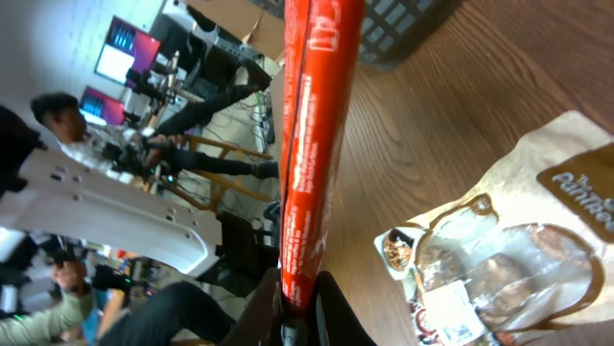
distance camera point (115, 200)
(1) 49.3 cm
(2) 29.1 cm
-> (2) 29.1 cm
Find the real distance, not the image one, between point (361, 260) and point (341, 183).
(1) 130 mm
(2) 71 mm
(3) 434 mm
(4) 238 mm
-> (1) 130 mm
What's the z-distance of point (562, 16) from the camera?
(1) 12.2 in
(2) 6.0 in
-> (1) 12.2 in
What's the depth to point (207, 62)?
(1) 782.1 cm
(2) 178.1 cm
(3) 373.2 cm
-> (3) 373.2 cm
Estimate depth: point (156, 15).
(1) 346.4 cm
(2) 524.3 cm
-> (1) 346.4 cm
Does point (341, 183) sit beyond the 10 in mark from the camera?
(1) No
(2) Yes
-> (2) Yes
